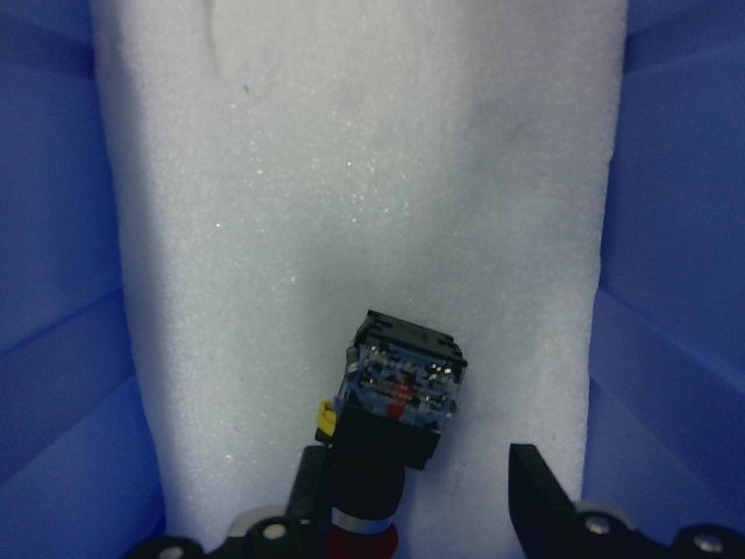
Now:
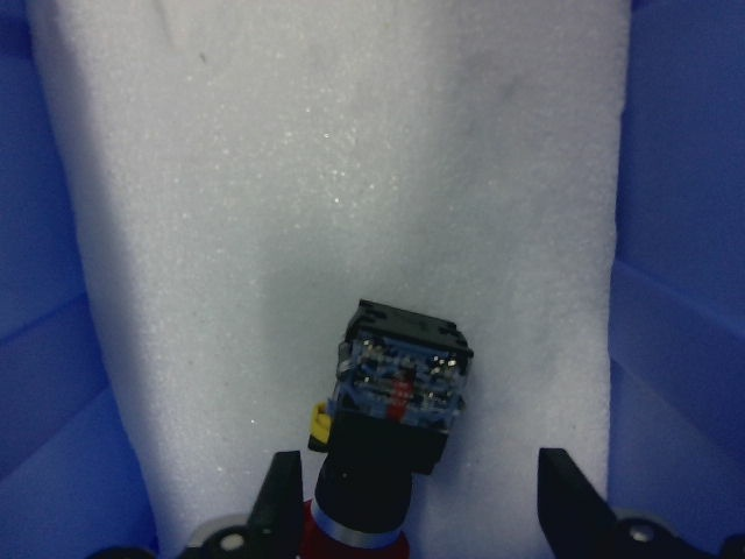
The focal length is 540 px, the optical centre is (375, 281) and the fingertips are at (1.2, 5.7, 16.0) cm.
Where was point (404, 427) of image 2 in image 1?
[402, 426]
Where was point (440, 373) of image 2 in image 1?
[437, 379]
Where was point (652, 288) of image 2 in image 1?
[629, 316]
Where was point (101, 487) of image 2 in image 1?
[120, 467]
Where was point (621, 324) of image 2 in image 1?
[601, 347]
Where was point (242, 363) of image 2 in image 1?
[258, 361]
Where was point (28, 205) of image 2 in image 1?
[76, 208]
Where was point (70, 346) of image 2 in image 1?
[104, 336]
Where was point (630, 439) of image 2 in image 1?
[604, 453]
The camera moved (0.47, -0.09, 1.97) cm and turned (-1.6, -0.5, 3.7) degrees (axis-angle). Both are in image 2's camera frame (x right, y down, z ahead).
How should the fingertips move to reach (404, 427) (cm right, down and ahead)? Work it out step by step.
Same point in image 1: (402, 426)
Lens distortion: small
Corrected for the turn = (402, 426) rotated by (1.6, 0.5, -3.7) degrees = (415, 408)
Shift in y = 408 − 427 = -19 px
Pixels from centre = 408 − 281 = 127 px
Depth = (focal length × move down − pixels from centre × move ahead) / shift = (540 × (-0.09) − 127 × 1.97) / (-19) = (-48.6 − 250.19) / (-19) = -298.79 / (-19) = 15.7 cm
Right of the camera = (x − centre x) × depth / focal length = (404 − 375) × 15.7 / 540 = 0.8 cm
Down from the camera = (y − centre y) × depth / focal length = (427 − 281) × 15.7 / 540 = 4.2 cm
Offset = (right, down, depth) − fingertips = (0.8, 4.2, 15.7) − (1.2, 5.7, 16.0) = (-0.4, -1.5, -0.3) cm
If I closed now, would that point be between the fingertips? maybe
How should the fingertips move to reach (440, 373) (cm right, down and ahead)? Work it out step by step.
Same point in image 1: (437, 379)
Lens distortion: small
Corrected for the turn = (437, 379) rotated by (1.6, 0.5, -3.7) degrees = (447, 359)
Shift in y = 359 − 373 = -14 px
Pixels from centre = 359 − 281 = 78 px
Depth = (focal length × move down − pixels from centre × move ahead) / shift = (540 × (-0.09) − 78 × 1.97) / (-14) = (-48.6 − 153.66) / (-14) = -202.26 / (-14) = 14.4 cm
Right of the camera = (x − centre x) × depth / focal length = (440 − 375) × 14.4 / 540 = 1.7 cm
Down from the camera = (y − centre y) × depth / focal length = (373 − 281) × 14.4 / 540 = 2.5 cm
Offset = (right, down, depth) − fingertips = (1.7, 2.5, 14.4) − (1.2, 5.7, 16.0) = (0.5, -3.2, -1.6) cm
If I closed now, would that point be between the fingertips? no
